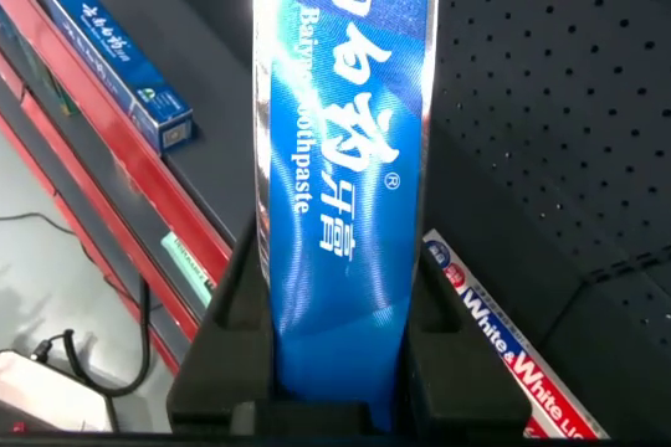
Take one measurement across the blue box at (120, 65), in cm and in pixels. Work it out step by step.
True span ≈ 4.3 cm
Endpoints: (102, 80), (139, 51)
Apparent span = √((139 − 102)² + (80 − 51)²) = 47 px
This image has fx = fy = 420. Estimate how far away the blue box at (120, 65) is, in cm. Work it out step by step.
Depth = focal length × true span ÷ apparent span = 420 × 4.3 ÷ 47 = 38.4 cm
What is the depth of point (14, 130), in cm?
114.9
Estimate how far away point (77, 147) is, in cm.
80.3
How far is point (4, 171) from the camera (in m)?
1.211
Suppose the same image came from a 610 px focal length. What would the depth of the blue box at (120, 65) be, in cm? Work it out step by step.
Depth = focal length × true span ÷ apparent span = 610 × 4.3 ÷ 47 = 55.8 cm
